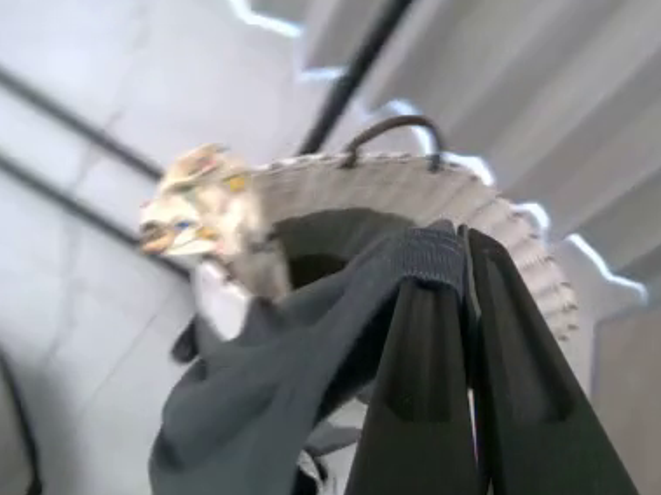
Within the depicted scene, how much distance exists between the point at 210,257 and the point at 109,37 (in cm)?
85.1

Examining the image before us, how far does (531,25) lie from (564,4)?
0.257ft

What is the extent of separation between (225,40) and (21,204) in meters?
0.607

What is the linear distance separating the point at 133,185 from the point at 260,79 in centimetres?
42.7

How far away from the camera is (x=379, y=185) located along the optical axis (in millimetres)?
778

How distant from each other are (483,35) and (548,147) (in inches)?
12.29

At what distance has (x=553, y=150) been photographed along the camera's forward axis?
4.313 feet

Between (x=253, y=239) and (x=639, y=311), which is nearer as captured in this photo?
(x=253, y=239)

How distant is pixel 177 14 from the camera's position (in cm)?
133.6

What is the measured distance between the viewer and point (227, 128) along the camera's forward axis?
125.5 centimetres

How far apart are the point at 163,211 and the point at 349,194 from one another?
282mm

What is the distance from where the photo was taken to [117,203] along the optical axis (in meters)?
1.075

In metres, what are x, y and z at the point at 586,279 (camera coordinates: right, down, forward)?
(0.727, 0.091, 1.515)

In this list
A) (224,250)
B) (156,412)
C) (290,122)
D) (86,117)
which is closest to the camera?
(224,250)

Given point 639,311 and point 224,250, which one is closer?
point 224,250

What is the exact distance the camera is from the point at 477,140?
143.0cm

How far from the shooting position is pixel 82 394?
2.966ft

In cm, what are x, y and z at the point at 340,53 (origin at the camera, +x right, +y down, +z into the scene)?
(2.9, -46.8, 137.5)

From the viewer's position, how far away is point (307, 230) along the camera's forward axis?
859 millimetres

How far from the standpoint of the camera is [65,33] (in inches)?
47.20

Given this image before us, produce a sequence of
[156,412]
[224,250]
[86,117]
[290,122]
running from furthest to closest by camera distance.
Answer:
1. [290,122]
2. [86,117]
3. [156,412]
4. [224,250]

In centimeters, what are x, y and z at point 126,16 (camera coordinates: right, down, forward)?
(-43.1, -49.5, 128.1)

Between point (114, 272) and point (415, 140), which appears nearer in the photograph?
point (114, 272)
